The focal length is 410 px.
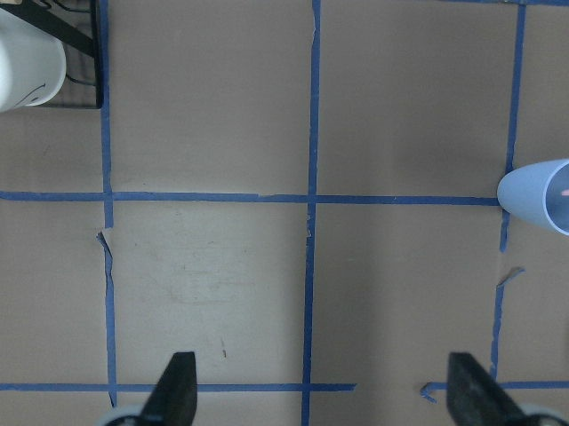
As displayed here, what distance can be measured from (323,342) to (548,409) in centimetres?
31.4

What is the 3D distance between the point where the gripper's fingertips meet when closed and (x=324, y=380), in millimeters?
393

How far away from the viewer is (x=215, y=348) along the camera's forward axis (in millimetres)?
510

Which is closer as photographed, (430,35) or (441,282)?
(430,35)

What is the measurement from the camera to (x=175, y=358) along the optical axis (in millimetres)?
139

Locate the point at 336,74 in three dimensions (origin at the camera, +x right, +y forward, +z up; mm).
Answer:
(58, 482, 164)

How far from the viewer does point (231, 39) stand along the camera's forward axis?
473mm

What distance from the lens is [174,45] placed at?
1.544ft

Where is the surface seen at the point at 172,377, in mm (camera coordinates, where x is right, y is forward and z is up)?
(-35, 125, -50)

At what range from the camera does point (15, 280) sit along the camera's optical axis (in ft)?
1.61

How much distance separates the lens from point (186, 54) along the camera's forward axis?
1.550 ft

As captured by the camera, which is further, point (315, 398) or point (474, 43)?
point (315, 398)

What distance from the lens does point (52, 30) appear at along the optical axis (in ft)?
1.19

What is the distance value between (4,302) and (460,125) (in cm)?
58.8

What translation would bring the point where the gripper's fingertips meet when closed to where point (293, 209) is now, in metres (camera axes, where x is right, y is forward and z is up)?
(-0.004, 0.336, 0.063)

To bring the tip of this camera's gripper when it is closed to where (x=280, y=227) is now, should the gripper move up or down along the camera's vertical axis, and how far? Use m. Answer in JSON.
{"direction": "up", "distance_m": 0.042}

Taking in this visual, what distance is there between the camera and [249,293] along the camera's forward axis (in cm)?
50.5

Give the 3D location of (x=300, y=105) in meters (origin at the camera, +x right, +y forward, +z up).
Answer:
(0.016, 0.484, 0.129)

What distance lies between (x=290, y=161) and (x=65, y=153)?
261 mm

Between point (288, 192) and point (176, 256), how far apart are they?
156 millimetres

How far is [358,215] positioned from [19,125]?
40.9 cm

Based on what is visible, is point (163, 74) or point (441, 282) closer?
point (163, 74)

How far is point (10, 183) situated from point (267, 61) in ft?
1.08

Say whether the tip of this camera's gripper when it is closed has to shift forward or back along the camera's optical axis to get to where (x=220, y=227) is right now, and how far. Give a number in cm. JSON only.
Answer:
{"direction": "forward", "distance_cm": 33.5}

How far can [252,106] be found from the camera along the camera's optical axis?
482 mm
